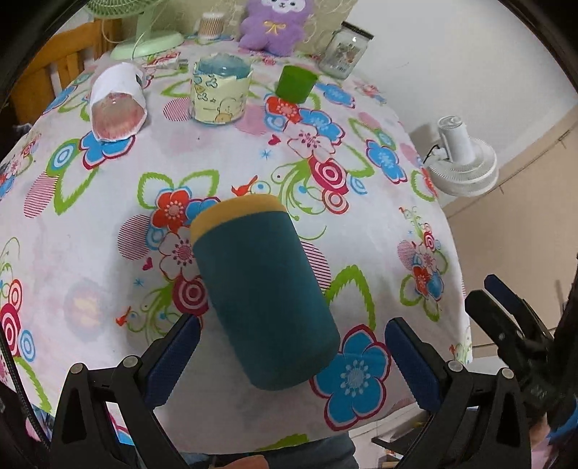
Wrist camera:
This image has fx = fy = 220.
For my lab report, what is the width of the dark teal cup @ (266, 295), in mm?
Approx. 58 millimeters

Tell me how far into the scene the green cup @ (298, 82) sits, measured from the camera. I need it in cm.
Approx. 23.6 centimeters

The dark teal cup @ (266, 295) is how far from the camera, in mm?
Approx. 104 millimeters

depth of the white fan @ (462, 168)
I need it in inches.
Approx. 20.7 inches

